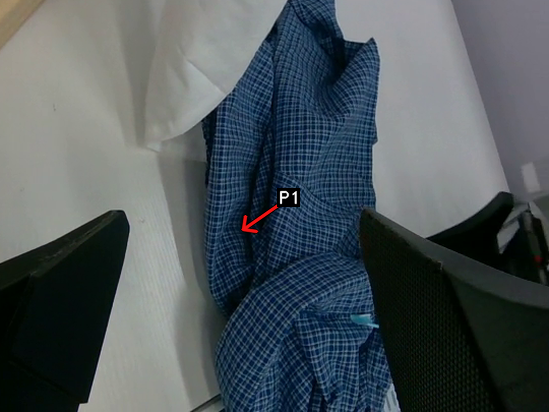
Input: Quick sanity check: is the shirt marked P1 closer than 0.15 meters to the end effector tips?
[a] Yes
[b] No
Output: [b] No
